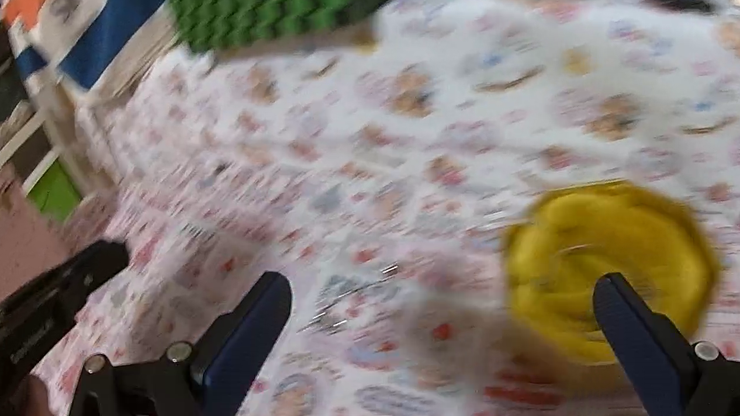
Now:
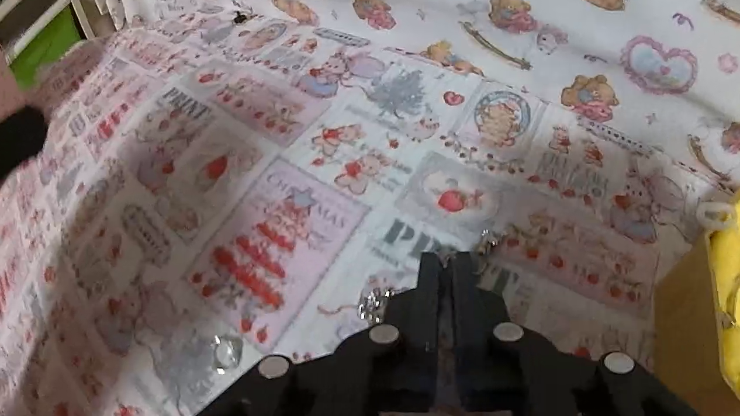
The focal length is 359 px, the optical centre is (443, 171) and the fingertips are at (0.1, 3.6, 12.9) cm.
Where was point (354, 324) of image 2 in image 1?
[314, 333]
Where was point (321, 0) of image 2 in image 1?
[272, 149]
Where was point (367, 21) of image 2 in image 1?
[303, 158]
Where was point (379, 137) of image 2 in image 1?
[318, 230]
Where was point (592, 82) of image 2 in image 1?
[442, 160]
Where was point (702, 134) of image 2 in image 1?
[526, 168]
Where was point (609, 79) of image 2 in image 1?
[450, 155]
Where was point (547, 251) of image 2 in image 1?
[421, 271]
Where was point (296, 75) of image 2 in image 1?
[265, 203]
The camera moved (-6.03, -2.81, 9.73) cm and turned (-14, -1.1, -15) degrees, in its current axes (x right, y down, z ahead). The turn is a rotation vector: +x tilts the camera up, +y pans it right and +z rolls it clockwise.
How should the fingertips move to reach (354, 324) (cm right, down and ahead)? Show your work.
Same point in image 1: (314, 333)
Lens distortion: large, but it has little effect on this depth
With the camera's turn undone = (314, 333) rotated by (14, 1.1, 15) degrees = (306, 202)
Parallax in y = 202 - 324 = -122 px
Pixels from centre = 202 - 171 = 31 px
Depth = (focal length * move down - pixels from centre * move ahead) / parallax = (359 * (-2.81) - 31 * 9.73) / (-122) = (-1008.79 - 301.63) / (-122) = -1310.42 / (-122) = 10.7 cm
Right of the camera ≈ -2.9 cm
Down from the camera ≈ 5.0 cm
Offset = (right, down, depth) - fingertips = (-2.9, 5.0, 10.7) - (0.1, 3.6, 12.9) = (-3.0, 1.4, -2.2) cm
If I closed now, would that point be between the fingertips? maybe
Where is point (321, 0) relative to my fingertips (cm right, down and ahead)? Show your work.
Same point in image 1: (272, 149)
Lens distortion: too large to triangulate
Depth by eye ≈ 20.2 cm
Right of the camera ≈ -7.8 cm
Down from the camera ≈ -11.0 cm
Offset = (right, down, depth) - fingertips = (-7.8, -11.0, 20.2) - (0.1, 3.6, 12.9) = (-7.9, -14.6, 7.3) cm
If I closed now, would that point be between the fingertips? no
